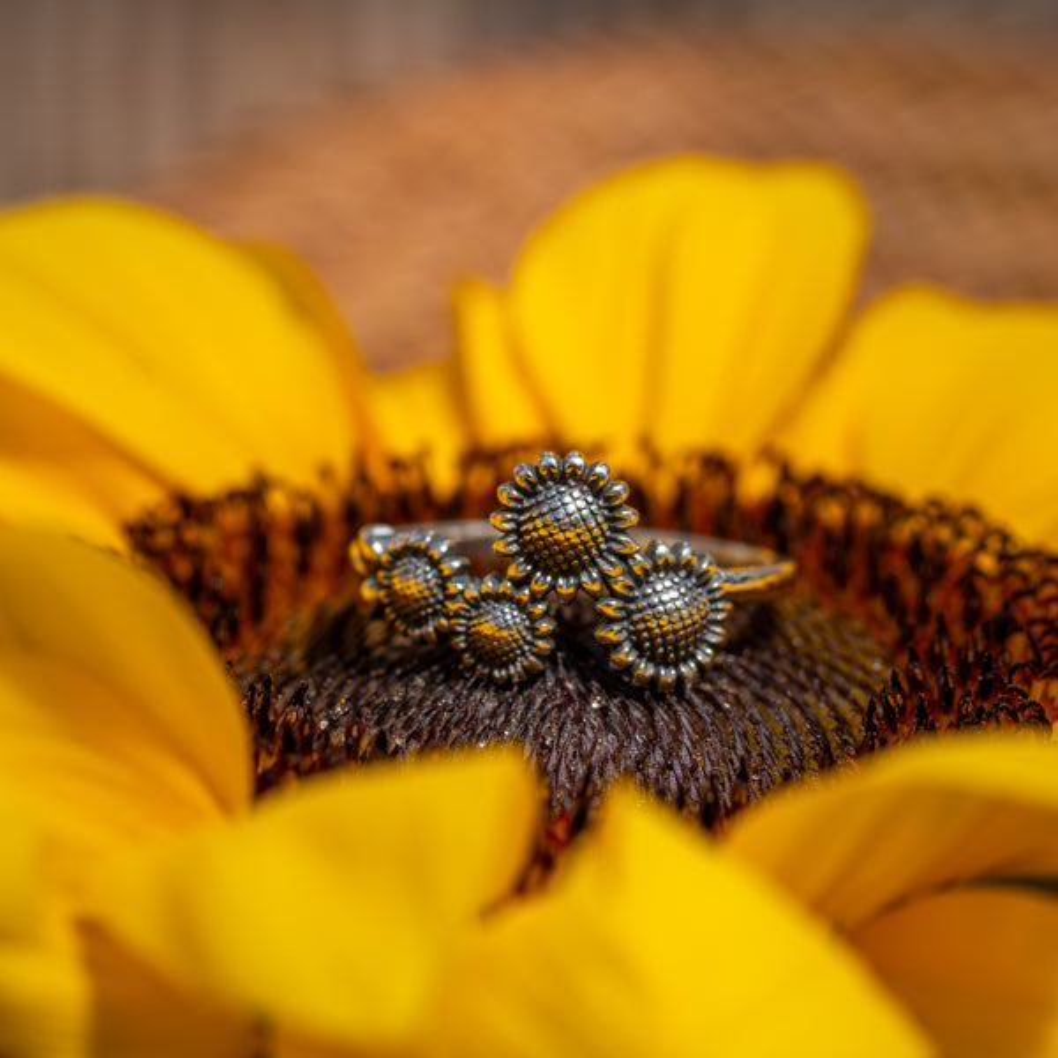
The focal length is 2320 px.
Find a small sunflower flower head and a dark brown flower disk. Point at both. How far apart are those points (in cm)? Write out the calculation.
Small sunflower flower head: at (565, 524), depth ≈ 11.7 cm
Dark brown flower disk: at (581, 720), depth ≈ 11.0 cm
Difference in the image plane ≈ 0.9 cm
Depth difference = 11.7 - 11.0 = 0.7 cm
Distance = √(difference in the image plane² + depth difference²) = √(0.9² + 0.7²) = 1.1 cm
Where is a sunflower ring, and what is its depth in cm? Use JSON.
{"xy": [563, 561], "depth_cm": 11.8}
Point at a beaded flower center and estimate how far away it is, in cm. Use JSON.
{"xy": [563, 529], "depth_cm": 11.7}
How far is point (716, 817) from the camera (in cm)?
10.4
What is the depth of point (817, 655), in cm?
12.1
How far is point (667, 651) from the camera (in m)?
0.114
